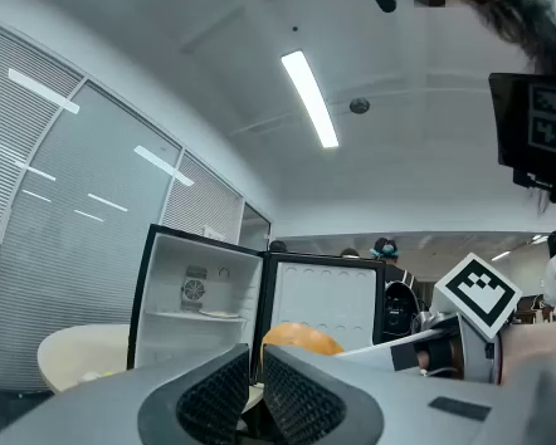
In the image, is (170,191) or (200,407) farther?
(170,191)

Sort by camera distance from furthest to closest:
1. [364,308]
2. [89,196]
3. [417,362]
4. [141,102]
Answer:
[141,102], [89,196], [364,308], [417,362]

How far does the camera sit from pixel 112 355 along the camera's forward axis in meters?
0.431

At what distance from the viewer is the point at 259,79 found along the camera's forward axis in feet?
6.949

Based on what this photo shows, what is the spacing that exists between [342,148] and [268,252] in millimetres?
2962

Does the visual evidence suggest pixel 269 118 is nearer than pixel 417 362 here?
No

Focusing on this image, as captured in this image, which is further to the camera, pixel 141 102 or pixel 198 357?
pixel 141 102

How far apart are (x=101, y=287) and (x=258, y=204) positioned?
7.593 feet

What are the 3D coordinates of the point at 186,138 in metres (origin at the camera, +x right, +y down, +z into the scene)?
(-0.951, -0.927, 1.848)

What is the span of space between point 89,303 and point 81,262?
11.86 inches

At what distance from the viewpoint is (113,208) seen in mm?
1125

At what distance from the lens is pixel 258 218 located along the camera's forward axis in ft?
10.101

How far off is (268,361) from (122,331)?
1.143 metres

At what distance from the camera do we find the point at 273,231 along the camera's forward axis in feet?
10.810

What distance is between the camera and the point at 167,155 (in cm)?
161.8

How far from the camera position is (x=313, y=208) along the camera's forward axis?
3.170m

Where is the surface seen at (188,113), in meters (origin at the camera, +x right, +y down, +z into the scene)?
(-0.971, -1.260, 1.886)

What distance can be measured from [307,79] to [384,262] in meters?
1.684

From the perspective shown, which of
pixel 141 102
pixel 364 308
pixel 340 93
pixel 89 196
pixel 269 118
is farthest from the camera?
pixel 269 118

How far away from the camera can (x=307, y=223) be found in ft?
10.232

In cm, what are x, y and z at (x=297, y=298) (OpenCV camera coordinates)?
(6.8, 24.8, 59.3)

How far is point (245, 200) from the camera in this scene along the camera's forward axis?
104.79 inches

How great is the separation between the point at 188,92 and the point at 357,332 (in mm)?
2661
